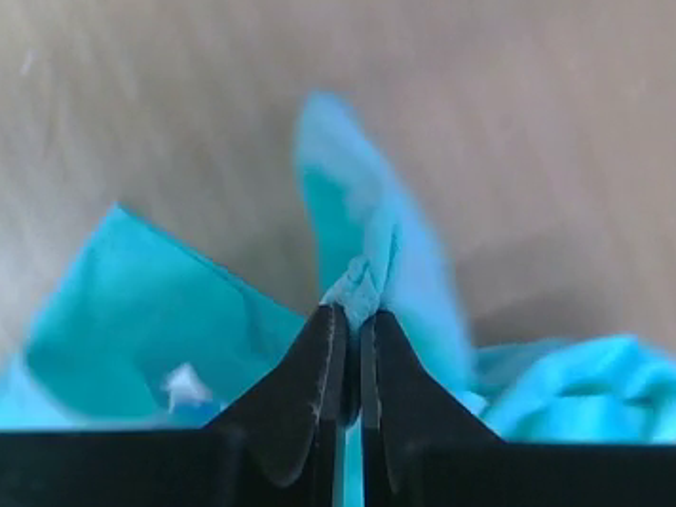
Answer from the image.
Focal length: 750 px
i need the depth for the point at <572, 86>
43.1 cm

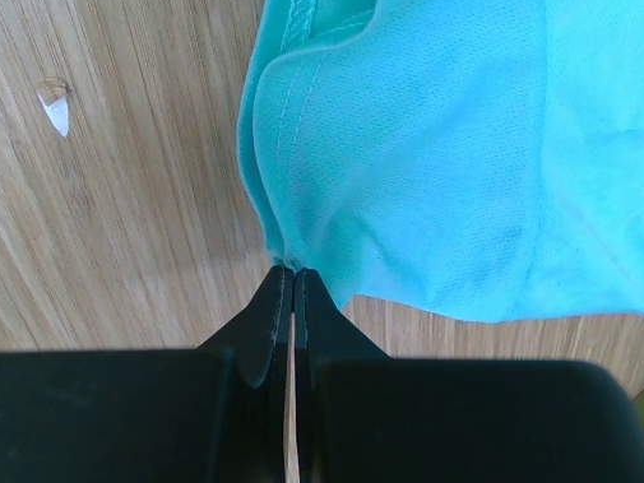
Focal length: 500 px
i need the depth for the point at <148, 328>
17.2 cm

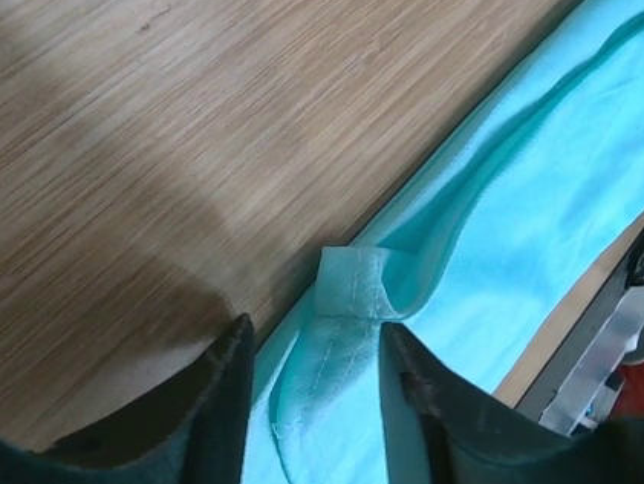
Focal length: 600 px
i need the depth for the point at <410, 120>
17.0 cm

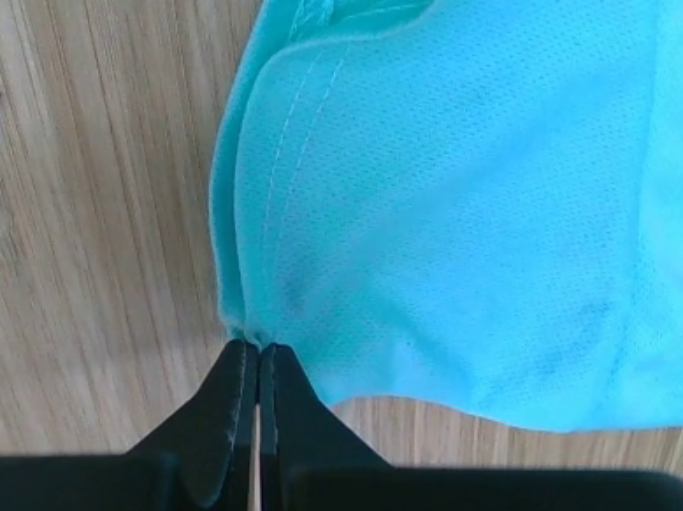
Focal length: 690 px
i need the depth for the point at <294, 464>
8.0 cm

